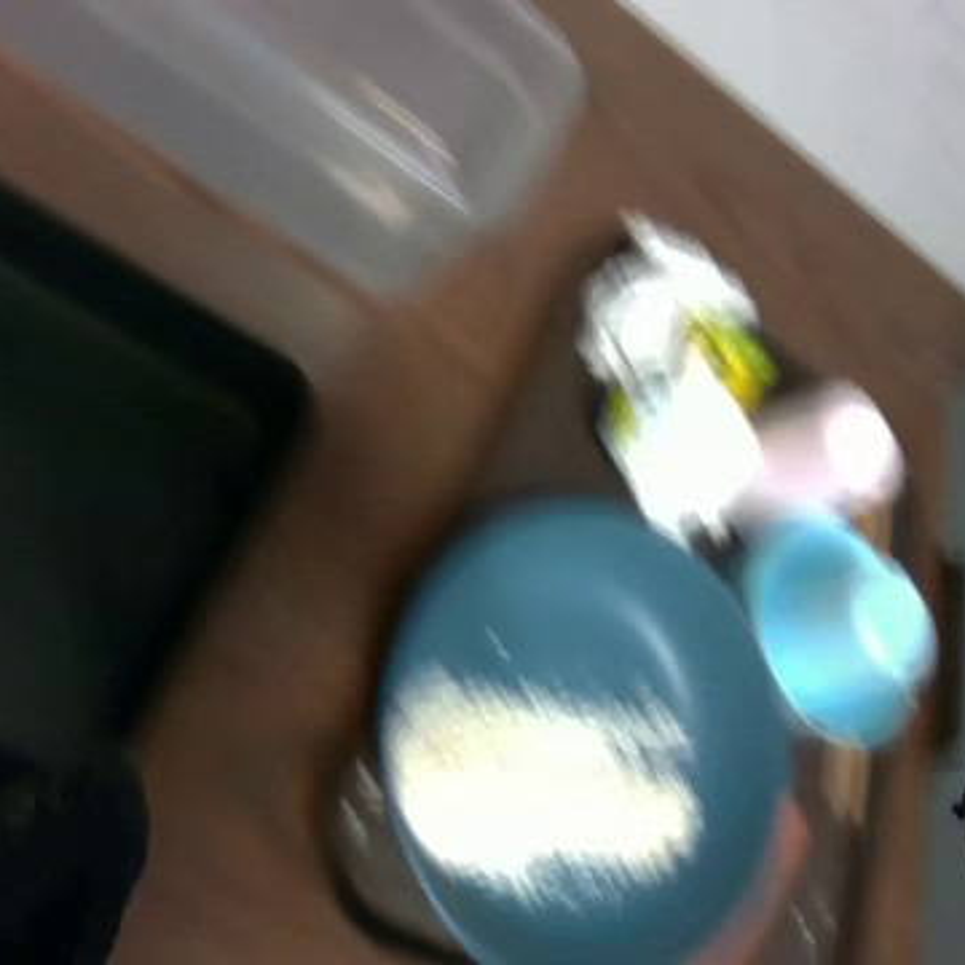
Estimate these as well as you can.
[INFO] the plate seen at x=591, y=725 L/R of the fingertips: right
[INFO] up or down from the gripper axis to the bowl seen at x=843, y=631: down
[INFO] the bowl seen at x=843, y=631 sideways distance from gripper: right 13.9 centimetres
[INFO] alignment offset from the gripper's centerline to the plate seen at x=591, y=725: right 1.6 centimetres, down 21.0 centimetres
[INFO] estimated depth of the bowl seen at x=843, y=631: 42.1 centimetres
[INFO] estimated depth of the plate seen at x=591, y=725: 41.0 centimetres
